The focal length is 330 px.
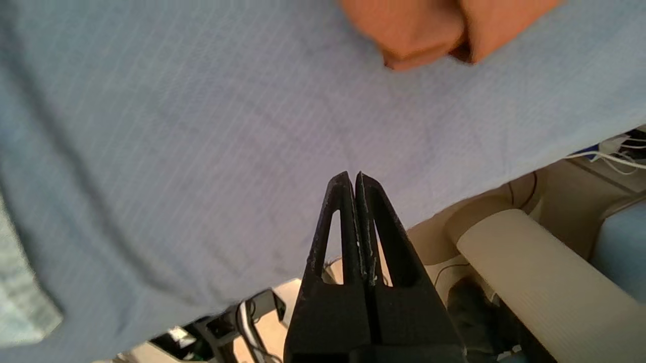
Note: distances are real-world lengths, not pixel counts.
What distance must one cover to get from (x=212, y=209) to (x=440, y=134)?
20.4 centimetres

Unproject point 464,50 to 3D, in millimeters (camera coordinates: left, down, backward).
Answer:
(-99, -94, -230)

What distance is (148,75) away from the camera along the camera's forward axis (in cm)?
21.4

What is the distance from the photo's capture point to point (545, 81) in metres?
0.28

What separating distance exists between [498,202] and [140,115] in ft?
3.41

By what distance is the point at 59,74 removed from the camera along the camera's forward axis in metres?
0.20

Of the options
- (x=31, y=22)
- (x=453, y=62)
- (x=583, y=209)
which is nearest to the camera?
(x=31, y=22)

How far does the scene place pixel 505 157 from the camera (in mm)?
320

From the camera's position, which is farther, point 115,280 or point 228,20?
point 115,280

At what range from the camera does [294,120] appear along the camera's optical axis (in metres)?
0.25

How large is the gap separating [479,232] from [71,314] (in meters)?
1.00

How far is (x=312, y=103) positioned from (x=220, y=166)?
8.7 centimetres

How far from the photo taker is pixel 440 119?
0.28 metres

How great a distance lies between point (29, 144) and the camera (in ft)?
0.70

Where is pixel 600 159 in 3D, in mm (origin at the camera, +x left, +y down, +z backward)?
(-830, -69, -971)

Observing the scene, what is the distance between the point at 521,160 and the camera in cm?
32.8

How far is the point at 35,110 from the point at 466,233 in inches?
40.94

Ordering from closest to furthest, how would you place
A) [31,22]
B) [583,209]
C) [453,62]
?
[31,22] < [453,62] < [583,209]

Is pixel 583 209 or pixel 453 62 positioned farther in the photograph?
pixel 583 209

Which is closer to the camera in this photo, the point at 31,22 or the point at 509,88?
the point at 31,22

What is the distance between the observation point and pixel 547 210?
1.05m

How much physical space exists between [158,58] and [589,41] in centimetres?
34.0

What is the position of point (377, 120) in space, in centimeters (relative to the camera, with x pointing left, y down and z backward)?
(-4.2, -5.0, -25.9)
